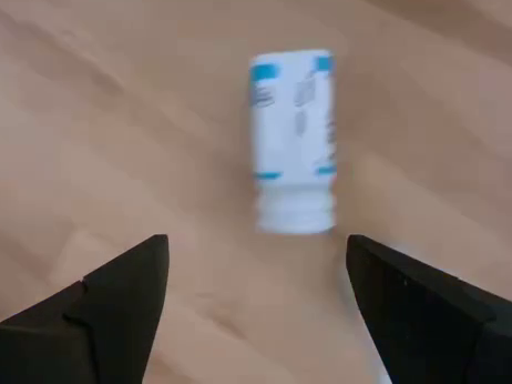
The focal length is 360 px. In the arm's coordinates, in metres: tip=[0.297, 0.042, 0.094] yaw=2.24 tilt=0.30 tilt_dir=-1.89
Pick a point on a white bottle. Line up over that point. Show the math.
White bottle: at (290, 74)
Where the gripper would land: (272, 212)
Gap right in the image ≈ 0.007 m
Gap up in the image ≈ 0.062 m
Image right, in the arm's axes = (cos(yaw), sin(yaw)) = (cos(2.24), sin(2.24)) = (-0.620, 0.784)
Image up, in the arm's axes = (-sin(yaw), cos(yaw)) = (-0.784, -0.620)
Move = gap right * image right + gap up * image up = 0.007 * (-0.620, 0.784) + 0.062 * (-0.784, -0.620) = (-0.053, -0.033) m
New position = tip + move = (0.297, 0.042) + (-0.053, -0.033) = (0.244, 0.009) m
Distance to move = sqrt((-0.053)^2 + (-0.033)^2) = 0.062 m
Lined up already (within 0.02 m)? 0.062 >= 0.02, so no
